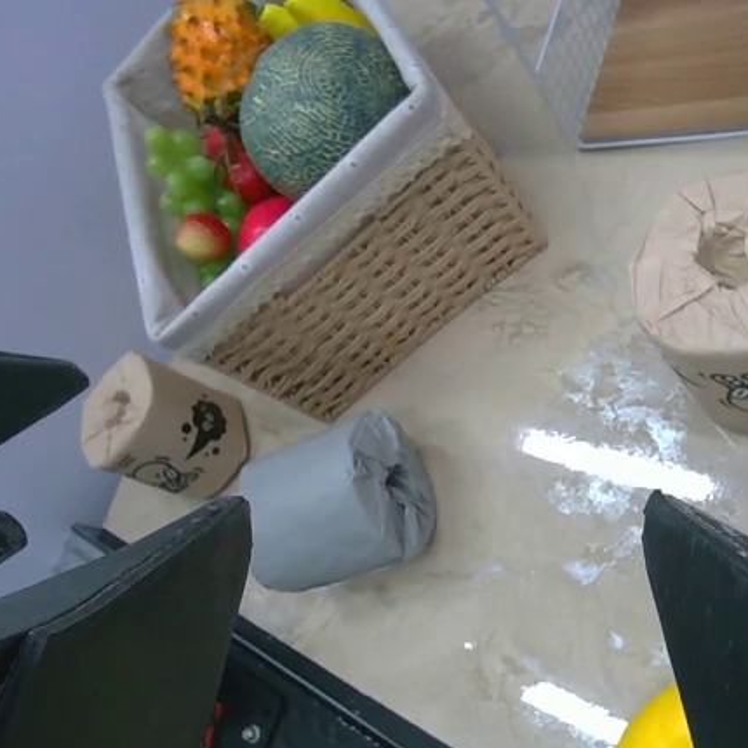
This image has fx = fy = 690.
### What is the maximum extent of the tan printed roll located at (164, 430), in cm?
14.8 cm

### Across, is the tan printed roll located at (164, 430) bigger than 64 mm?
yes

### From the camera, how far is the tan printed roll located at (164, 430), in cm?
58.0 cm

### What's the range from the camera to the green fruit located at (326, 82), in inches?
16.3 in

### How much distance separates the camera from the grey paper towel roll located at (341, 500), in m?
0.438 m

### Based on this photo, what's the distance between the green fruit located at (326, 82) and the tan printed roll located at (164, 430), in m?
0.317 m

